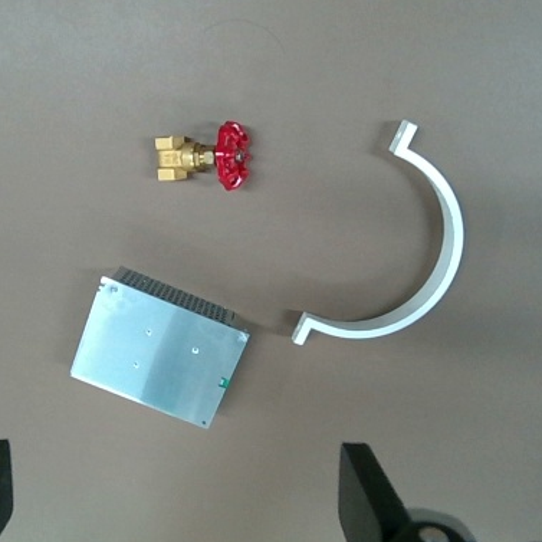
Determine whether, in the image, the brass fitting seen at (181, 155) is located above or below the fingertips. above
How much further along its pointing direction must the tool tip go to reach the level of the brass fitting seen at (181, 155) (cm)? 28 cm
